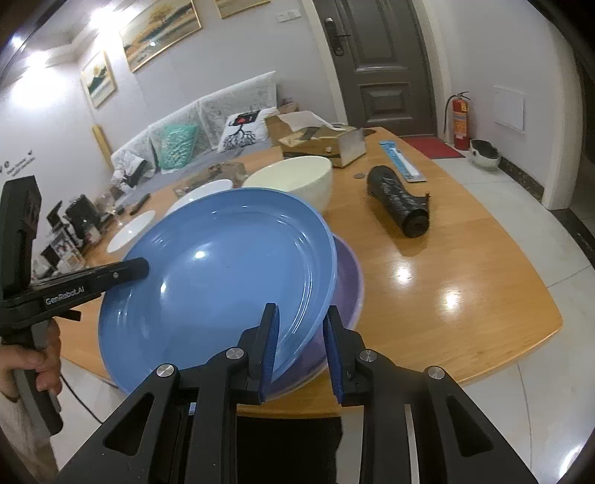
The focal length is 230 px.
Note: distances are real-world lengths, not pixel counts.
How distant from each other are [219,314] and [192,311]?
2.8 centimetres

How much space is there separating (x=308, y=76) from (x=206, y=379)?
1897 millimetres

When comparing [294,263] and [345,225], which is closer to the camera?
[294,263]

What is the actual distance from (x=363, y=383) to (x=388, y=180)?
258mm

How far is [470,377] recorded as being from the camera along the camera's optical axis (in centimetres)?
11.0

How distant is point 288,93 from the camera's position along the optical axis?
1.457 metres

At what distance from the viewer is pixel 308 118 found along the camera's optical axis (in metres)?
0.396

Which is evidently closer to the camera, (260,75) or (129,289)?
(129,289)

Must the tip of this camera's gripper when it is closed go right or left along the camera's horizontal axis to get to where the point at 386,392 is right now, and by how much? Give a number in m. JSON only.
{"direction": "right", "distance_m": 0.026}

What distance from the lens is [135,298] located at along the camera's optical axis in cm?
16.6

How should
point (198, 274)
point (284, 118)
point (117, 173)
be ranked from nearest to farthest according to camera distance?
1. point (198, 274)
2. point (284, 118)
3. point (117, 173)

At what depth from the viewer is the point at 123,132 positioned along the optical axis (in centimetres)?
157.5

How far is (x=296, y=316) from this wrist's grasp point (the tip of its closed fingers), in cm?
0.7

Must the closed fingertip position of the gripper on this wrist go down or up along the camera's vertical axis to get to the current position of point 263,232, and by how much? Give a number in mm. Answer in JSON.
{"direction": "up", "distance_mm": 55}

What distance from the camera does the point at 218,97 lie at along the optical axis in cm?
136.8

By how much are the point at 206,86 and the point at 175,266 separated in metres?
1.914

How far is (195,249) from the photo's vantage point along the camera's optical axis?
20.6cm

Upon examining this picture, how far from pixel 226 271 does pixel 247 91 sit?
5.564ft

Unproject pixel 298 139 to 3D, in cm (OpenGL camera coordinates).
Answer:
(0.2, 23.0, -42.4)

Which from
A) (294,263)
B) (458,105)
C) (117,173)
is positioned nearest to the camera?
(294,263)

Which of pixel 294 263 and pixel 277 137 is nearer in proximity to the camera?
pixel 294 263

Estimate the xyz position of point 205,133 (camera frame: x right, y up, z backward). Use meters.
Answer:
(-0.733, 0.957, -1.536)

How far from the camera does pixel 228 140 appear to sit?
4.482 feet

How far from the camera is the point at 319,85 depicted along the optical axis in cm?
140.2

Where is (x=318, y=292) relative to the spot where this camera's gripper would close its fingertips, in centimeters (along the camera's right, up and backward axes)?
(1.1, 1.3, -0.7)

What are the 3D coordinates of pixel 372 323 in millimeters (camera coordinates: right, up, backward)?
(60, -56, -171)

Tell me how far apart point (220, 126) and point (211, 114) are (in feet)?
0.411
